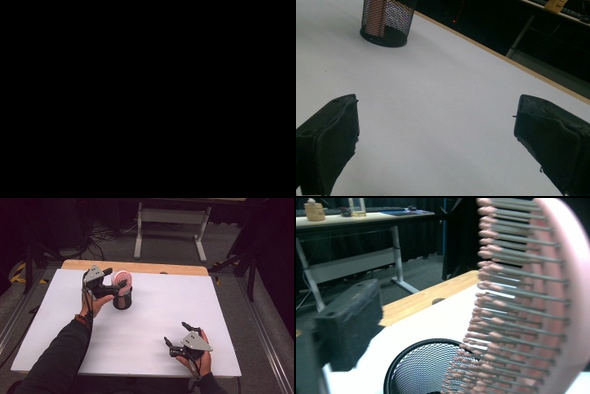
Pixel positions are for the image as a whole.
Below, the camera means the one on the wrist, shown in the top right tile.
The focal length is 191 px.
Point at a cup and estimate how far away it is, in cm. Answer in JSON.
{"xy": [385, 14], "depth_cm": 28.2}
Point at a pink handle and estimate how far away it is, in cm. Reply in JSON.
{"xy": [377, 6], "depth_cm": 27.7}
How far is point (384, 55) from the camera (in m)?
0.29
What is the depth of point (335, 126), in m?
0.07
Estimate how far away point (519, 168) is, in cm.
18.4
